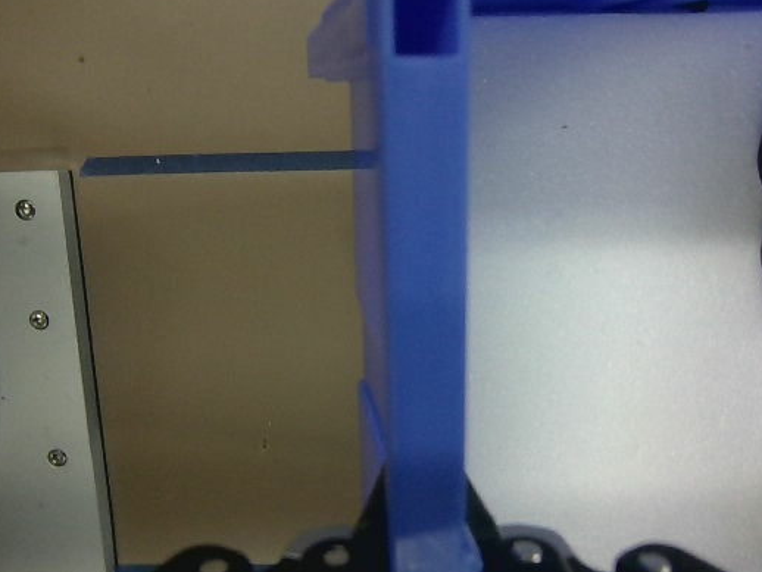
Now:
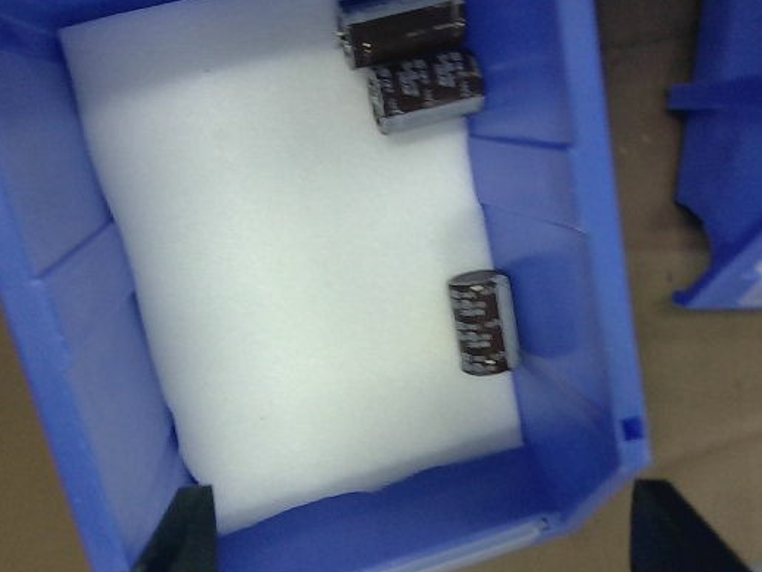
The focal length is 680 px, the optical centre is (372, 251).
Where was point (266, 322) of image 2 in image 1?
out of view
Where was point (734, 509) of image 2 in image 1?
out of view
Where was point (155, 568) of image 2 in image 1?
on the gripper
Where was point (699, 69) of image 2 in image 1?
out of view
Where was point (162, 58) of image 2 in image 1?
out of view
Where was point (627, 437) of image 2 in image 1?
out of view
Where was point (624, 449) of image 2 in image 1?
out of view
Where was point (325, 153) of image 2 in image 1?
out of view
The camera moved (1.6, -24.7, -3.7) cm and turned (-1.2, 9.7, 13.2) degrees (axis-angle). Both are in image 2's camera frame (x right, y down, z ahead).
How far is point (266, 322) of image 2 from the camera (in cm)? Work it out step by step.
In image 1: out of view, so can't triangulate
Estimated depth ≈ 34.6 cm
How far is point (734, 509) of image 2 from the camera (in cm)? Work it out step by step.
In image 1: out of view, so can't triangulate
Estimated depth ≈ 43.5 cm
